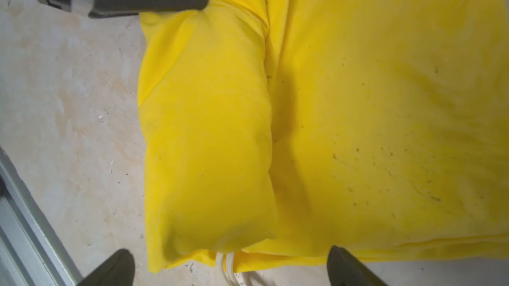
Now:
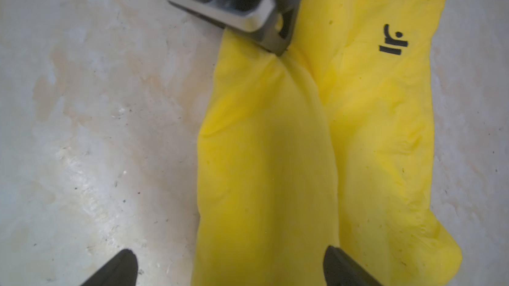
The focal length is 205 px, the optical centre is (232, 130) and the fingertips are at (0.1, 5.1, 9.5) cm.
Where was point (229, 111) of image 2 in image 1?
[151, 75]
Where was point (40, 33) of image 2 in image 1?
[50, 83]
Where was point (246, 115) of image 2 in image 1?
[165, 73]
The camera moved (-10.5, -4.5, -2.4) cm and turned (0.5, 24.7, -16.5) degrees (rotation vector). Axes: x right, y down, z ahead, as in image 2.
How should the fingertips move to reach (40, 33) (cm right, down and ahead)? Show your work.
Match in image 1: (50, 83)
Lens distortion: small
Corrected for the turn = (50, 83) rotated by (-0.5, -24.7, 16.5) degrees = (-178, -60)
Disparity in x = -178 - 40 = -218 px
Pixels from centre = -178 - 232 = -410 px
Depth = (focal length * move right - pixels from centre * move ahead) / disparity = (205 * (-10.5) - (-410) * (-2.4)) / (-218) = (-2152.5 - 984) / (-218) = -3136.5 / (-218) = 14.4 cm
Right of the camera: about -13.5 cm
Down from the camera: about -6.4 cm
From the fingertips = (right, down, depth) - fingertips = (-13.5, -6.4, 14.4) - (0.1, 5.1, 9.5) = (-13.6, -11.5, 4.9) cm
Is that point where the fingertips would close? no
